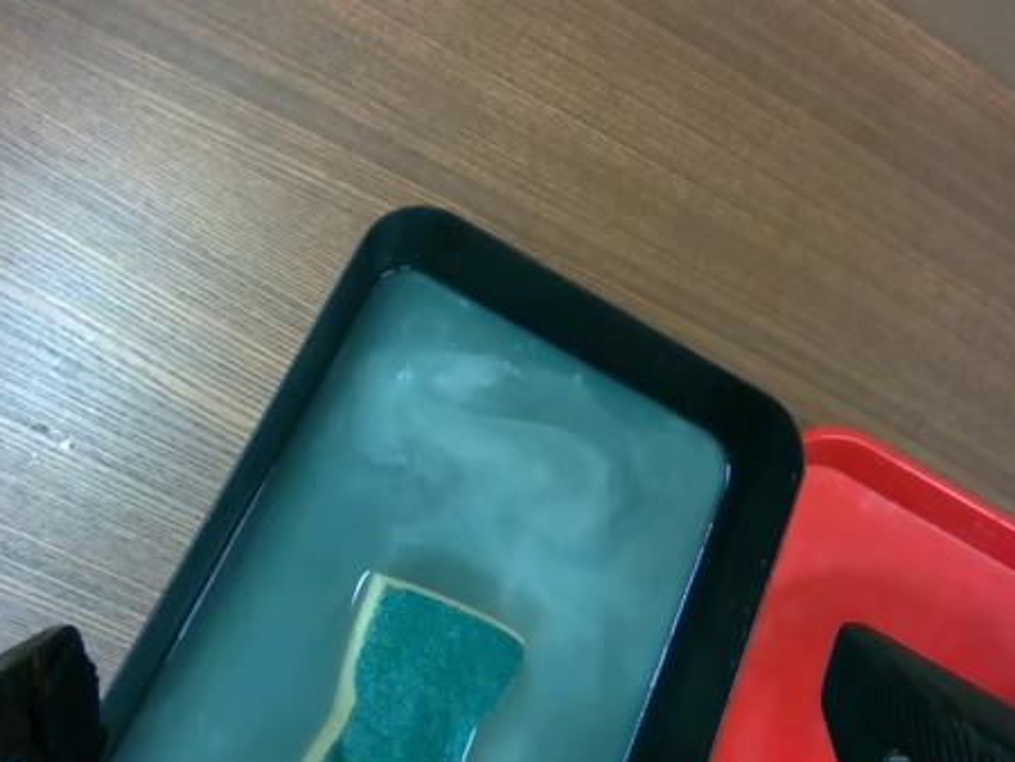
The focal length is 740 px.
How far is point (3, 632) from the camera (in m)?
0.241
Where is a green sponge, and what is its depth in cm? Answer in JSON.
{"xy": [431, 654], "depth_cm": 24.3}
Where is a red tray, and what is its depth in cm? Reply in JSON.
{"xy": [907, 560], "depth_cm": 32.6}
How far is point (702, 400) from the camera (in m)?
0.298
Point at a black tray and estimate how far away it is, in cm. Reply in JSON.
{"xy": [422, 240], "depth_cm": 27.5}
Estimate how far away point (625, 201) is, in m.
0.335
